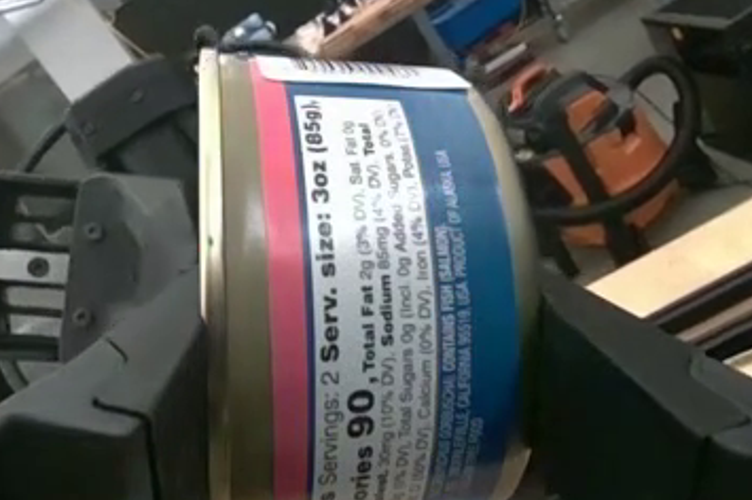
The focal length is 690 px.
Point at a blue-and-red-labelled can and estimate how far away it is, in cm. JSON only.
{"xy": [369, 246], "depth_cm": 8.4}
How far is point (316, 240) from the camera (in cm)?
8.3
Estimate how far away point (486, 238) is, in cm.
8.9
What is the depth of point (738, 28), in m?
1.908
